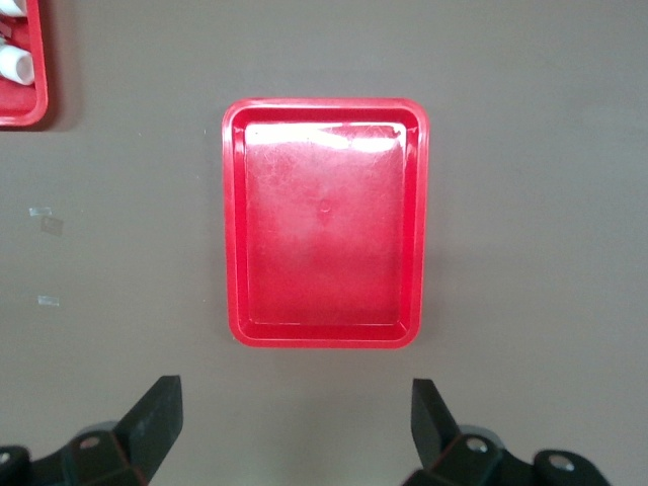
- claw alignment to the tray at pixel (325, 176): right by 1.3cm and up by 10.8cm
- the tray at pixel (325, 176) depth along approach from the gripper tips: 38.4cm
